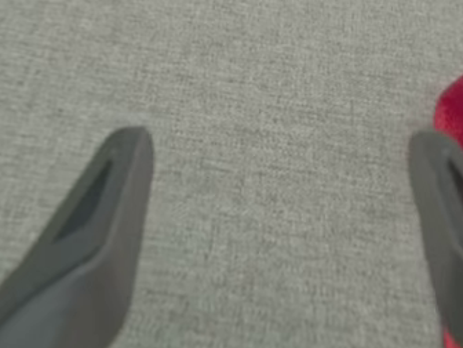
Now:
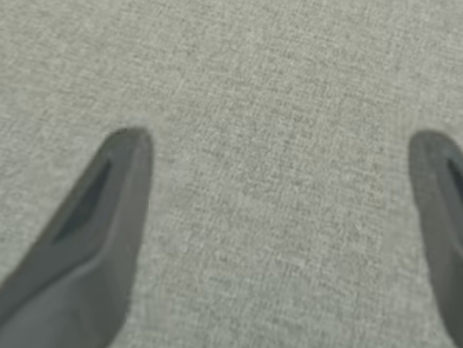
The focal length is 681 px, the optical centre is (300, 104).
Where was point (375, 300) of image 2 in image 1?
out of view
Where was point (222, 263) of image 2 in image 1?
out of view
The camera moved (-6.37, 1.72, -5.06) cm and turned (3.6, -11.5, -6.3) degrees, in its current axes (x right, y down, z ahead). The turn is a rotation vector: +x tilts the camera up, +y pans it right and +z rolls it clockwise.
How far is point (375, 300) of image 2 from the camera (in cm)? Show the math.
In image 1: out of view, so can't triangulate
Estimated depth ≈ 16.7 cm
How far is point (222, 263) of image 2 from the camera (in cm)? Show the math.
In image 1: out of view, so can't triangulate
Estimated depth ≈ 17.0 cm
